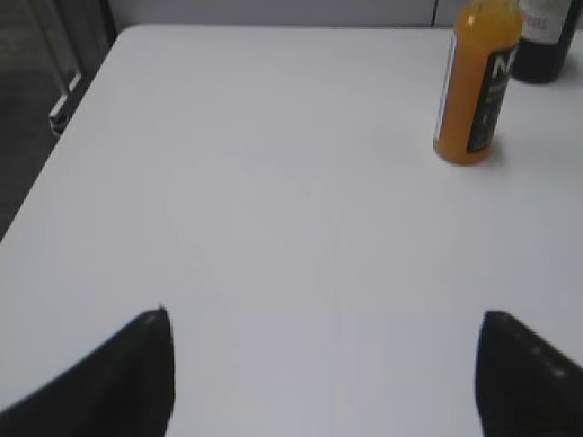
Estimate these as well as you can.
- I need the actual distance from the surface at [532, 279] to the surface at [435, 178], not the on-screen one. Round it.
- 12 centimeters
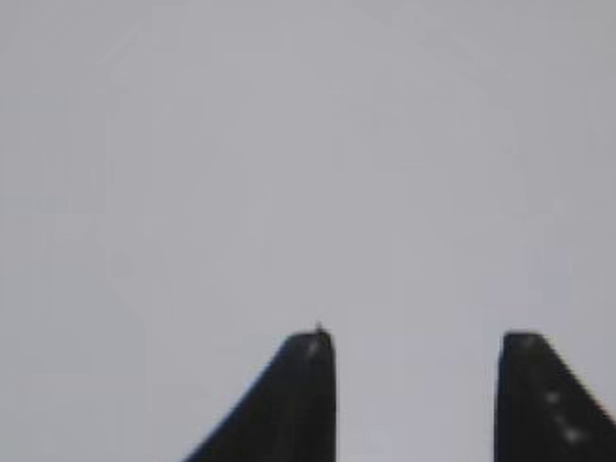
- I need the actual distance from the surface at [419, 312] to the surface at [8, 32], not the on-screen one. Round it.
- 27 centimeters
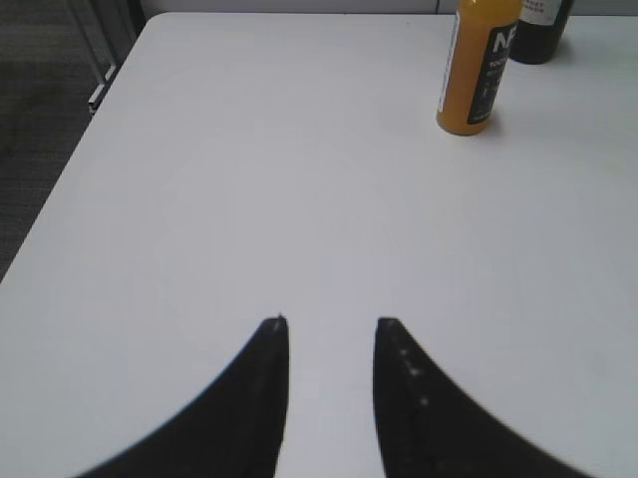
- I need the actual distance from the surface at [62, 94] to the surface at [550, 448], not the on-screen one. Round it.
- 177 centimeters
